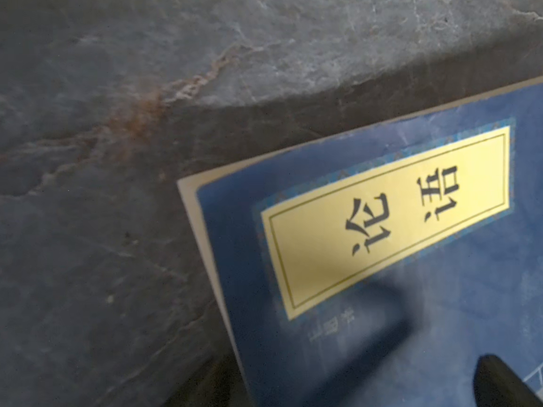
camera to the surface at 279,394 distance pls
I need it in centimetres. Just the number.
8.9
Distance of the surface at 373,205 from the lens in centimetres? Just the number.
8.8
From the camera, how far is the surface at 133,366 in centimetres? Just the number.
10.1
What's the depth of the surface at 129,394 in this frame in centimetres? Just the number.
10.1
